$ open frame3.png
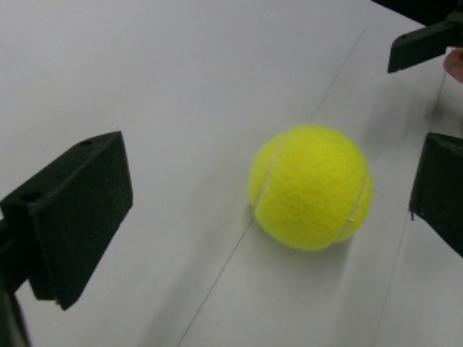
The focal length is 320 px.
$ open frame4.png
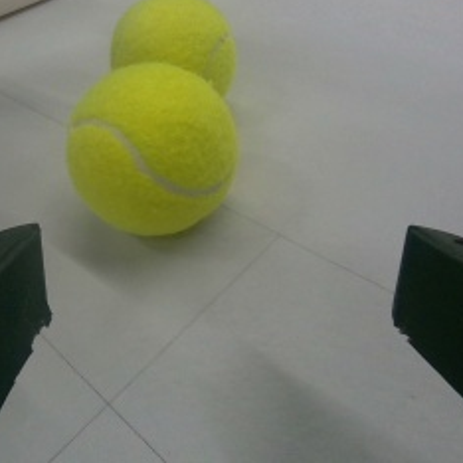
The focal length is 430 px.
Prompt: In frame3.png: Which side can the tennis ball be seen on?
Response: Right.

